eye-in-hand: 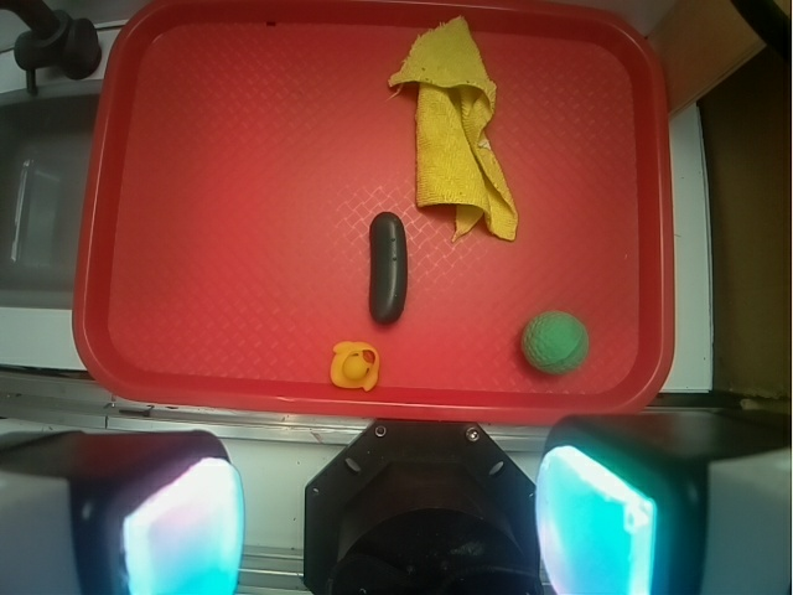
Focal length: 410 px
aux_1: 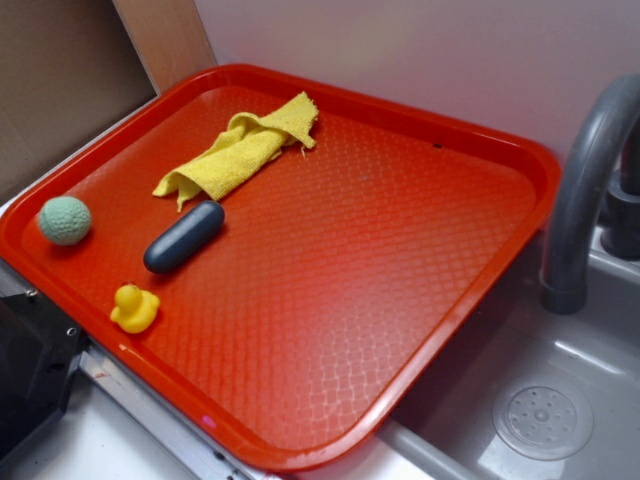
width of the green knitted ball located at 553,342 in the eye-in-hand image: 4.0 centimetres
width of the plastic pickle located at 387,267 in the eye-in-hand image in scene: 2.4 centimetres
